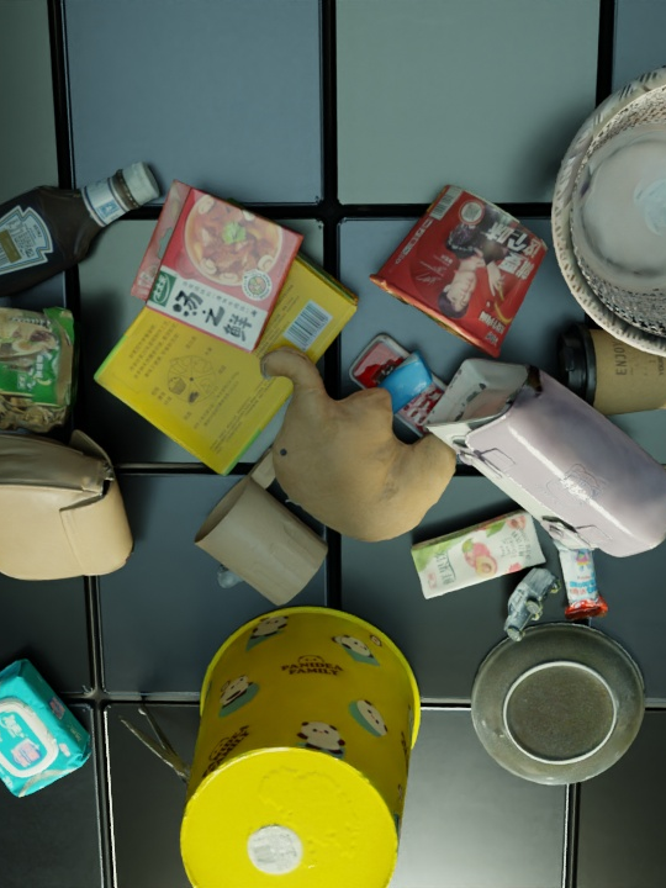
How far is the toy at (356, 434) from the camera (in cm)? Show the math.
Edges: (262, 362), (442, 495)
Actual size ≈ 20.6 cm
Apparent size = √((442 − 262)² + (495 − 362)²) = 224 px
Focal length ≈ 1130 px
Depth = focal length × actual size ÷ apparent size = 1130 × 20.6 ÷ 224 = 103.9 cm
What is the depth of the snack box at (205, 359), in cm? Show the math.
Edges: (303, 256), (168, 437)
Actual size ≈ 21.2 cm
Apparent size = √((303 − 168)² + (437 − 256)²) = 226 px
Depth = focal length × actual size ÷ apparent size = 1130 × 21.2 ÷ 226 = 106.0 cm
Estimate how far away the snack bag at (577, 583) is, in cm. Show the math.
Edges: (554, 537), (566, 619)
Actual size ≈ 8.2 cm
Apparent size = √((566 − 554)² + (619 − 537)²) = 83 px
Depth = focal length × actual size ÷ apparent size = 1130 × 8.2 ÷ 83 = 111.6 cm
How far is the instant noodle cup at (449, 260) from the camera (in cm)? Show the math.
Edges: (371, 274), (500, 354)
Actual size ≈ 13.5 cm
Apparent size = √((500 − 371)² + (354 − 274)²) = 152 px
Depth = focal length × actual size ÷ apparent size = 1130 × 13.5 ÷ 152 = 100.4 cm
